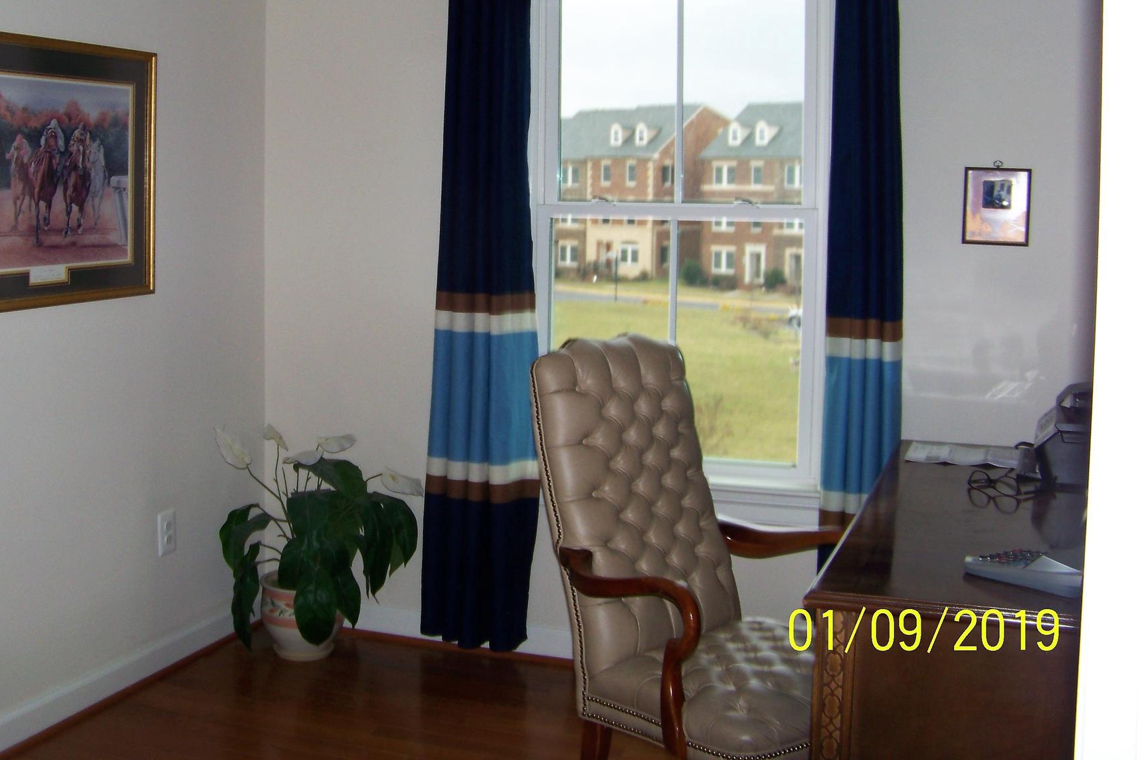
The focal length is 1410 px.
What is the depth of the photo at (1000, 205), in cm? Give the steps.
Endpoints: (998, 165), (998, 245)
Actual span ≈ 20.8 cm
Span in the image = 245 - 165 = 80 px
Distance = focal length · actual span / span in the image = 1410 · 20.8 / 80 = 366.6 cm
